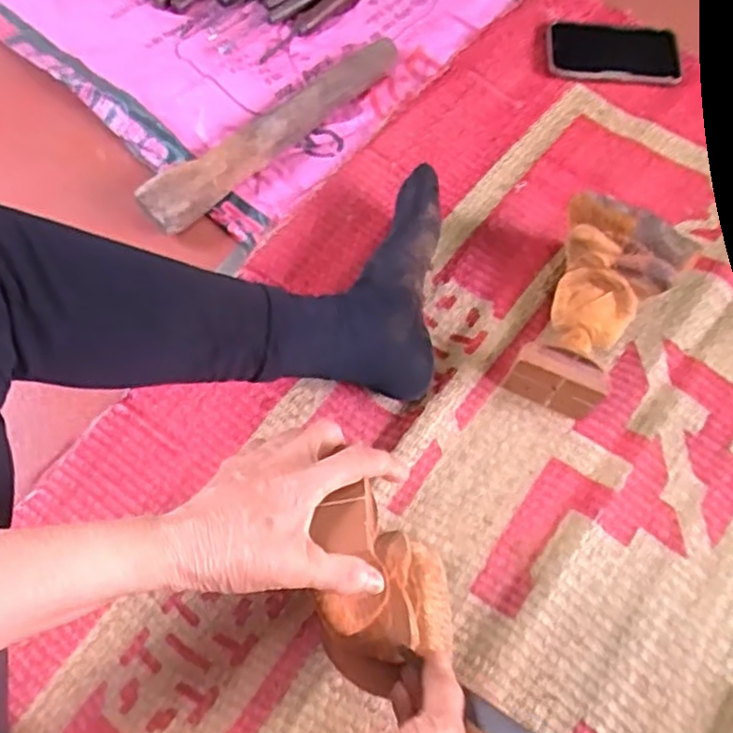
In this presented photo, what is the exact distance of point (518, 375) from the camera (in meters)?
0.60

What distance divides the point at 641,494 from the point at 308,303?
0.33m

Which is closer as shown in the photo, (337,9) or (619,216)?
(619,216)

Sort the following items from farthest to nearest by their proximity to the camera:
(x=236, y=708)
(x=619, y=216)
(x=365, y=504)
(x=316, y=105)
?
(x=316, y=105) → (x=619, y=216) → (x=236, y=708) → (x=365, y=504)

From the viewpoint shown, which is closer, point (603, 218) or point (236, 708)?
point (236, 708)

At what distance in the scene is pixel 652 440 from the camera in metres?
0.62

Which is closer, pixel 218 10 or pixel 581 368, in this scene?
pixel 581 368

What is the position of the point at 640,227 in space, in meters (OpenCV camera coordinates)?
(0.231, -0.117, 0.591)

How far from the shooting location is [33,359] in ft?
1.50

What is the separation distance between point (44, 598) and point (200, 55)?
2.052 feet

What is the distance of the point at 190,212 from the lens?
0.68m

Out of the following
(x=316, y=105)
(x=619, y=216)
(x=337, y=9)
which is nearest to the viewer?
(x=619, y=216)

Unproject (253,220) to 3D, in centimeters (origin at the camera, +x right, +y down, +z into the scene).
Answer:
(-11.4, -14.7, 70.6)

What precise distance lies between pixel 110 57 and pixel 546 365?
0.58 meters

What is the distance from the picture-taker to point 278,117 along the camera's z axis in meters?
0.71

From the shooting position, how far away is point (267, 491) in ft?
1.33

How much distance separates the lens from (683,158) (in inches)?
28.71

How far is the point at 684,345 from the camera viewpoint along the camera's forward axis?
0.65m

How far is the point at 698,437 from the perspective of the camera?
0.62 metres

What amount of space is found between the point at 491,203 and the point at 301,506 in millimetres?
415

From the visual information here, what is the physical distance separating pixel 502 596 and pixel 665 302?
315 mm

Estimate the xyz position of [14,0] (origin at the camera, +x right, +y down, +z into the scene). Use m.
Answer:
(-0.409, -0.425, 0.812)

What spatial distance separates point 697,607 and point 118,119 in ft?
2.34
